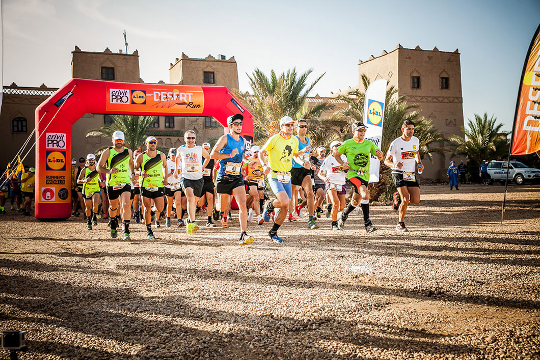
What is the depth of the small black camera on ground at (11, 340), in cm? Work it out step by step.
Opposite edges: (1, 340), (24, 340)
True size ≈ 12.8 cm
Size in pixels = 24 - 1 = 23 px
Focal length ≈ 400 px
Depth = focal length × true size / size in pixels = 400 × 12.8 / 23 = 222.6 cm
